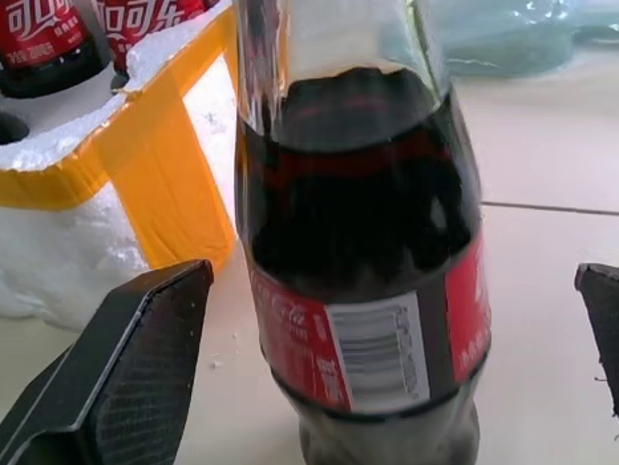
Query: What's the z-distance of the surface at (199, 130) from the camera? Tell me briefly.
Result: That's 214 millimeters.
Query: What is the distance between the camera and the surface at (373, 318)? Tell me briefly.
Result: About 97 millimeters.
Query: In terms of depth, which comes first from the camera: the surface at (389, 298) or the surface at (601, 238)? Tell me briefly.
Result: The surface at (389, 298) sits closer.
Query: What is the depth value of the surface at (136, 227)? Tell me briefly.
Result: That's 186 millimeters.
Query: Estimate the camera's range to the surface at (125, 389). Tell me briefly.
Result: About 64 millimeters.
Query: Estimate the real-world distance between the surface at (331, 362) and the surface at (389, 298). Tell me briefly.
Result: Roughly 20 millimeters.
Query: How far is the surface at (331, 362) from me, looking through this camera? Tell me briefly.
Result: That's 105 millimeters.
